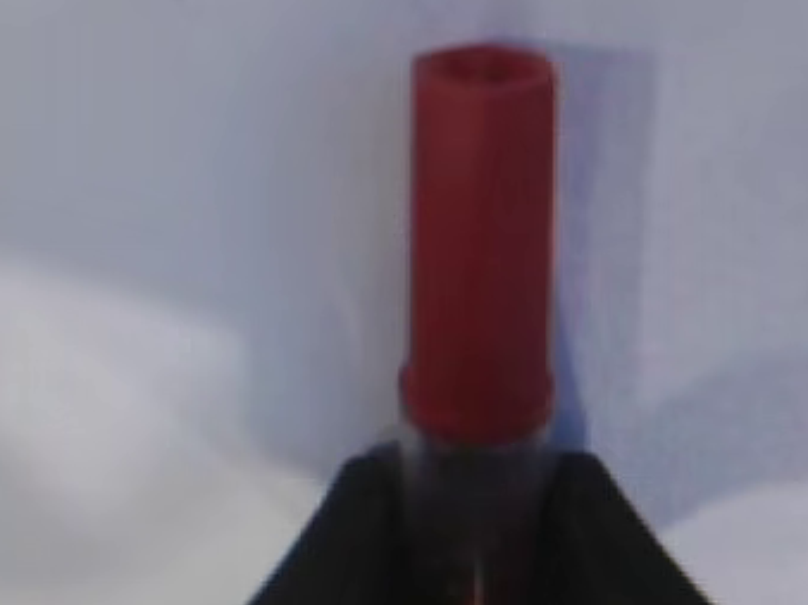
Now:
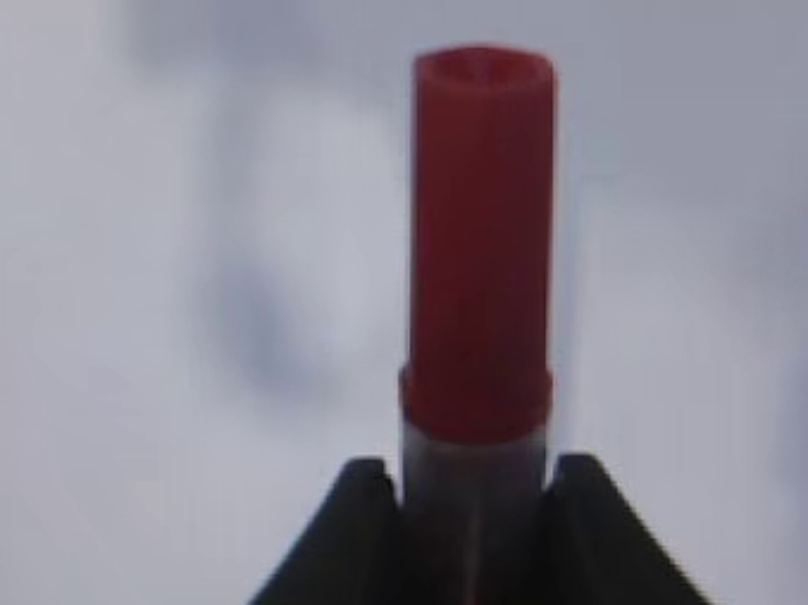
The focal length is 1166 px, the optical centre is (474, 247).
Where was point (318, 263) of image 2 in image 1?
out of view
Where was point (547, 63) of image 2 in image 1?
moved
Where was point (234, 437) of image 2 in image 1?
out of view
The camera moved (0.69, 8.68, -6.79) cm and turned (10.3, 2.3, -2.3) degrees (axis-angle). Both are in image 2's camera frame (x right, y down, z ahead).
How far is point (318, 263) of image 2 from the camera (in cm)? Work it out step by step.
In image 1: out of view, so can't triangulate
Depth: about 19.7 cm
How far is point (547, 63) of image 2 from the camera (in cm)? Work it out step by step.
In image 1: it moved, so can't triangulate
Depth: about 9.8 cm
